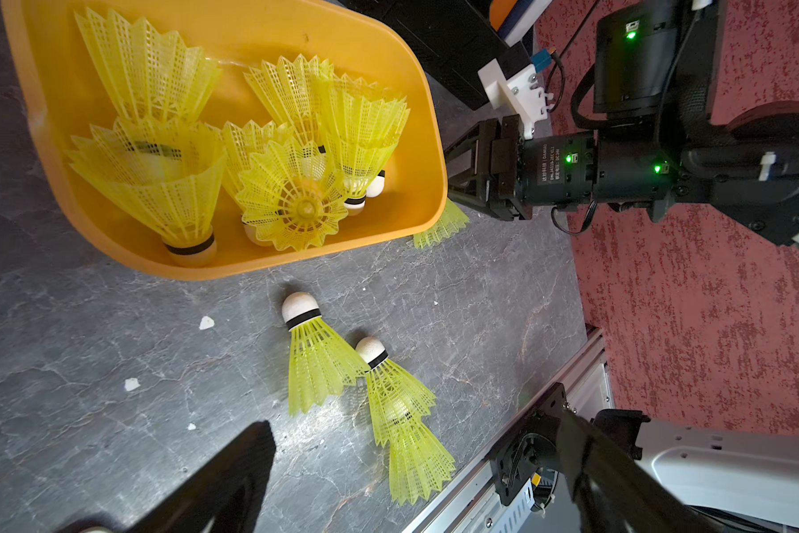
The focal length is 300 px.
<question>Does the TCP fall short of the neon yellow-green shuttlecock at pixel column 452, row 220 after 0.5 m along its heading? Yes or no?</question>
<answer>no</answer>
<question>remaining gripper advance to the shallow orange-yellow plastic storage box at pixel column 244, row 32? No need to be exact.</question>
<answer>8 in</answer>
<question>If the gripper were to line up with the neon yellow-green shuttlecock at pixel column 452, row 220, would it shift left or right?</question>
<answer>right</answer>
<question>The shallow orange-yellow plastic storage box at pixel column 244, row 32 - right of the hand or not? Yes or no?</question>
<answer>no</answer>
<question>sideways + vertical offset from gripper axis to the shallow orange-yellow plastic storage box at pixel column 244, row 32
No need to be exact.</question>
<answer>left 5 in, up 5 in</answer>
